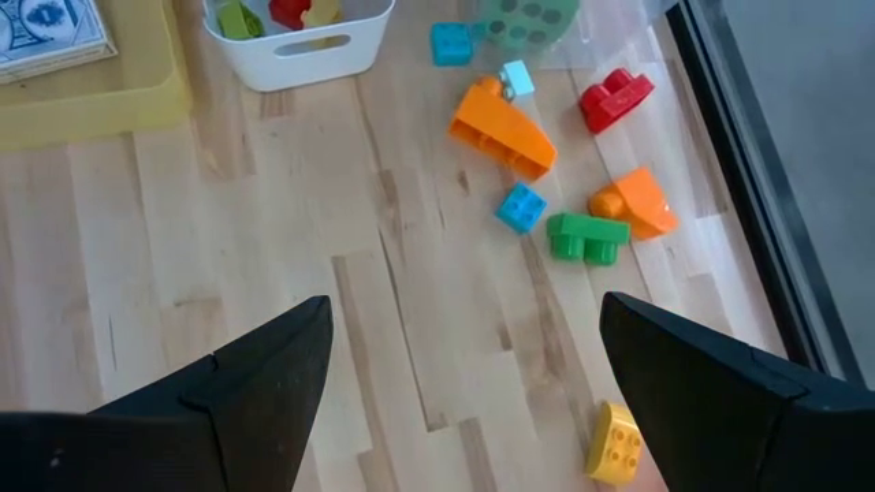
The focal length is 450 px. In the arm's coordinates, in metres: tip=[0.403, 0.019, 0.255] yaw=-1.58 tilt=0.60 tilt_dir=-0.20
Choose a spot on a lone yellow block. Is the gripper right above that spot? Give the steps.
Lone yellow block: pixel (615, 440)
Going straight down, the gripper lands at: (404, 337)
Offset right in the picture: about 0.173 m
Offset up in the picture: about -0.081 m
Picture right, in the arm's axes = (cos(yaw), sin(yaw)) = (cos(-1.58), sin(-1.58)) = (-0.009, -1.000)
Picture up, in the arm's axes = (-sin(yaw), cos(yaw)) = (1.000, -0.009)
Move = offset right * picture right + offset up * picture up = 0.173 * (-0.009, -1.000) + (-0.081) * (1.000, -0.009) = (-0.083, -0.172) m
Target = tip + move = (0.403, 0.019) + (-0.083, -0.172) = (0.320, -0.153) m
Distance to move = sqrt((-0.083)^2 + (-0.172)^2) = 0.191 m
Lined up (within 0.02 m)? 0.191 >= 0.02, so no
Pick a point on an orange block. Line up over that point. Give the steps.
Orange block: pixel (503, 130)
Going straight down, the gripper lands at: (404, 337)
Offset right in the picture: about 0.078 m
Offset up in the picture: about 0.175 m
Picture right, in the arm's axes = (cos(yaw), sin(yaw)) = (cos(-1.58), sin(-1.58)) = (-0.009, -1.000)
Picture up, in the arm's axes = (-sin(yaw), cos(yaw)) = (1.000, -0.009)
Move = offset right * picture right + offset up * picture up = 0.078 * (-0.009, -1.000) + 0.175 * (1.000, -0.009) = (0.174, -0.080) m
Target = tip + move = (0.403, 0.019) + (0.174, -0.080) = (0.577, -0.061) m
Distance to move = sqrt(0.174^2 + (-0.080)^2) = 0.192 m
Lined up before the move (within 0.02 m)? 0.192 >= 0.02, so no
